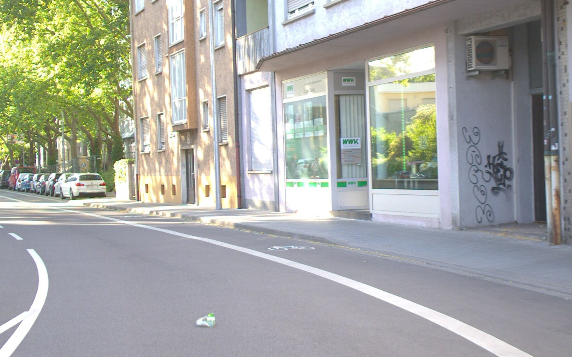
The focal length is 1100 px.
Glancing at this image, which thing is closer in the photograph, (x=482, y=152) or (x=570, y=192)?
(x=570, y=192)

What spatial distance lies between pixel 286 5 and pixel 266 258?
551 inches

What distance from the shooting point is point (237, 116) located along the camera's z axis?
33.3 meters

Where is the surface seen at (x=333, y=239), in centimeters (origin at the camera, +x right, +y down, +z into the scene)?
(84, 108, 1961)

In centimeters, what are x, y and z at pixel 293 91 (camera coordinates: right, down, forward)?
(19, -224, 2857)

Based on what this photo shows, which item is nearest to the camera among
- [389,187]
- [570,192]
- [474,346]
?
[474,346]

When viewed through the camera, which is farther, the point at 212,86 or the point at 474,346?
the point at 212,86

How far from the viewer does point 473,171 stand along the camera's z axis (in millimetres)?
19475

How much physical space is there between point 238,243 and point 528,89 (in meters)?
5.86

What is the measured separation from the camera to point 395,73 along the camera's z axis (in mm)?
22293

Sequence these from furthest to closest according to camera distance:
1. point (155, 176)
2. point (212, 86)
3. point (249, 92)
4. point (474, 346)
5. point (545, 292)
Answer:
point (155, 176) > point (212, 86) > point (249, 92) > point (545, 292) > point (474, 346)

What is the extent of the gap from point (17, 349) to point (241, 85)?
80.7 feet

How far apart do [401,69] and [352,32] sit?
124cm

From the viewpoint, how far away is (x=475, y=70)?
19438 mm

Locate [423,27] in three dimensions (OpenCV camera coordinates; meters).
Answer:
(2.62, -2.85, 20.93)

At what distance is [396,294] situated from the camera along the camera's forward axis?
11.8 metres

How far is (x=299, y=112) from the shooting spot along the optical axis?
2806cm

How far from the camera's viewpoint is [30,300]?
11.6 meters

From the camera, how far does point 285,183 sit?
29.3 metres

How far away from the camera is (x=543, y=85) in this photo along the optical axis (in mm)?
19641

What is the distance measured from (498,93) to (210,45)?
17.8m

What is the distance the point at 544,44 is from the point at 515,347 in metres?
12.0

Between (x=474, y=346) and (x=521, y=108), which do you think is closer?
(x=474, y=346)
